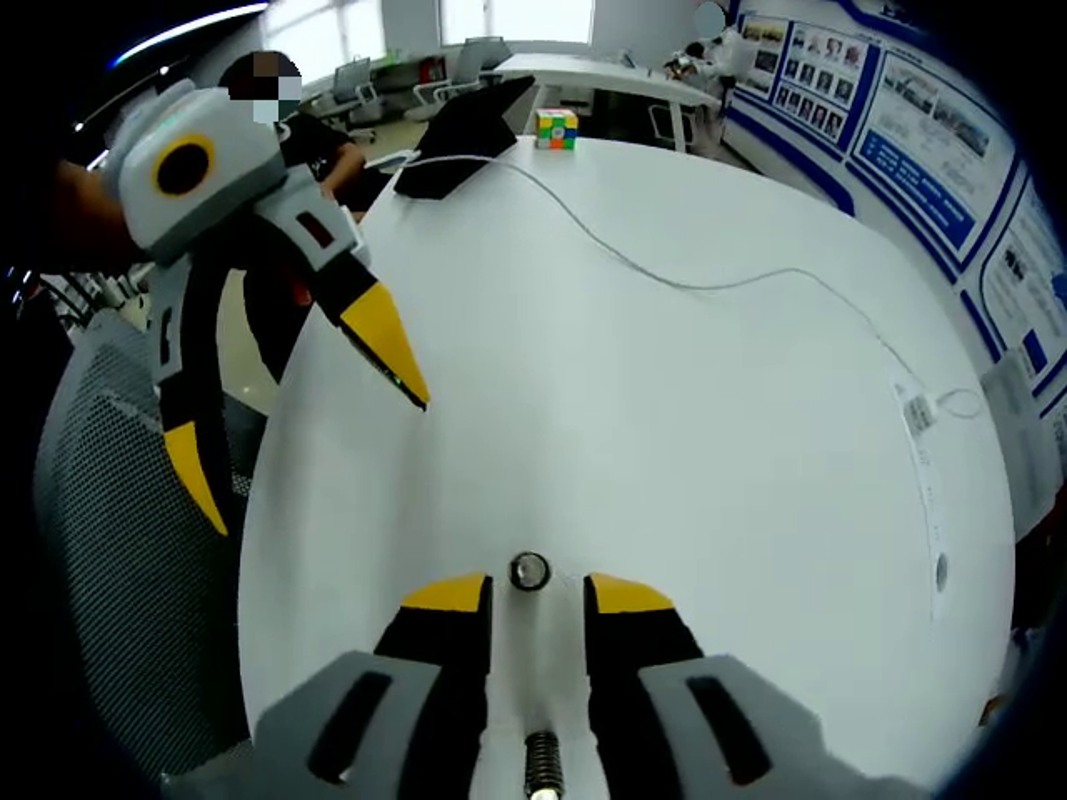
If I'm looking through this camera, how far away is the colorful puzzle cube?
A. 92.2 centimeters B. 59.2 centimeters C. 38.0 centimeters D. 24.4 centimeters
C
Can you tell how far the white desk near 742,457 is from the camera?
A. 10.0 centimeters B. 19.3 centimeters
B
